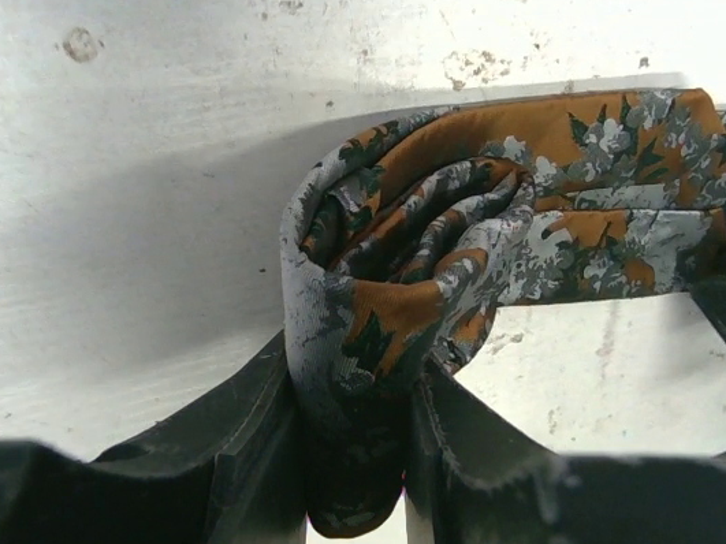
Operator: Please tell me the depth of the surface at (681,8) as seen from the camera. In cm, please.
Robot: 18.8
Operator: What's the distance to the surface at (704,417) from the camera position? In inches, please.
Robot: 12.0
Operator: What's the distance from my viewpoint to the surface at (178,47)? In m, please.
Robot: 0.134
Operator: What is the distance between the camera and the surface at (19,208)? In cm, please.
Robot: 13.4
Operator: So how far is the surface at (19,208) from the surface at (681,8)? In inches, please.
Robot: 7.9
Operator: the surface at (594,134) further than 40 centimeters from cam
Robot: No.
